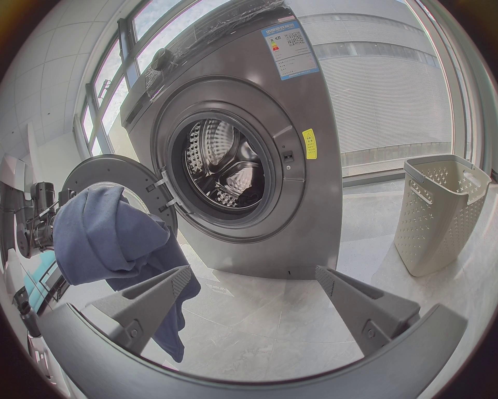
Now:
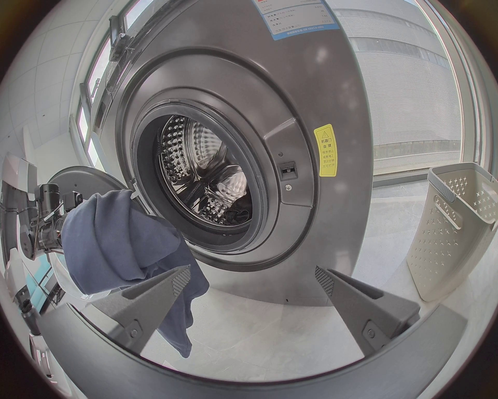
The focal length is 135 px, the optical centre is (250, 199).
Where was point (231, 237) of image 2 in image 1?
[243, 215]
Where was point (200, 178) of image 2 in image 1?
[211, 173]
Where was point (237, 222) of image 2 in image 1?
[247, 204]
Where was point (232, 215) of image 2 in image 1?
[243, 199]
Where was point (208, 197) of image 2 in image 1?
[218, 190]
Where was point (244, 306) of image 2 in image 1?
[251, 285]
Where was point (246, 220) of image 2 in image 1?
[255, 202]
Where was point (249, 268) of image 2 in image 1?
[259, 239]
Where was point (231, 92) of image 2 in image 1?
[254, 108]
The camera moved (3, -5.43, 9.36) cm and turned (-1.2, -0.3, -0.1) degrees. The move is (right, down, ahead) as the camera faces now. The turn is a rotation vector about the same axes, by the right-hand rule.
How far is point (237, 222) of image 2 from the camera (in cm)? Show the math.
Same point in image 1: (247, 204)
Lens distortion: small
Corrected for the turn = (247, 204) rotated by (1.2, 0.3, 0.1) degrees = (248, 201)
Parallax in y = 201 - 222 = -21 px
Pixels from centre = 201 - 199 = 2 px
Depth = (focal length × move down - pixels from centre × move ahead) / parallax = (135 × (-5.43) - 2 × 9.36) / (-21) = (-733.05 - 18.72) / (-21) = -751.77 / (-21) = 35.8 cm
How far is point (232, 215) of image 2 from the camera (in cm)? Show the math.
Same point in image 1: (243, 199)
Lens distortion: small
Corrected for the turn = (243, 199) rotated by (1.2, 0.3, 0.1) degrees = (244, 196)
Parallax in y = 196 - 215 = -19 px
Pixels from centre = 196 - 199 = -3 px
Depth = (focal length × move down - pixels from centre × move ahead) / parallax = (135 × (-5.43) - (-3) × 9.36) / (-19) = (-733.05 - (-28.08)) / (-19) = -704.97 / (-19) = 37.1 cm
